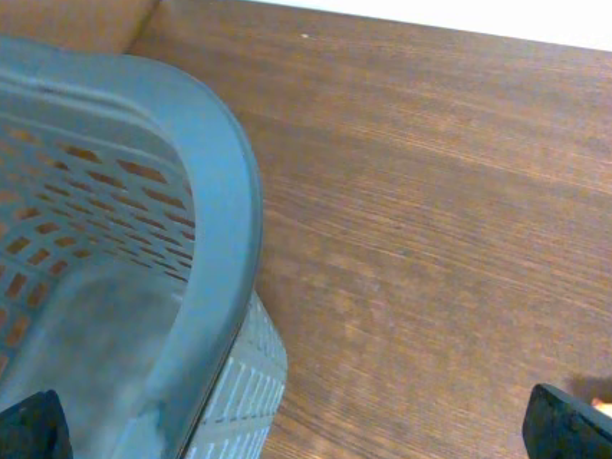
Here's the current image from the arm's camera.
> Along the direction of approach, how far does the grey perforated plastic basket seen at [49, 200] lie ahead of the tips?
22.5cm from the fingertips.
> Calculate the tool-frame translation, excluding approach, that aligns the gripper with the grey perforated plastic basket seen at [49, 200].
You'd move 16.9cm to the left and 3.6cm down.
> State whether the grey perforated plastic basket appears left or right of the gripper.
Should be left.
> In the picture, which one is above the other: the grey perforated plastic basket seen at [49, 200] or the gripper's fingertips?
The grey perforated plastic basket seen at [49, 200] appears above the gripper's fingertips in the picture.
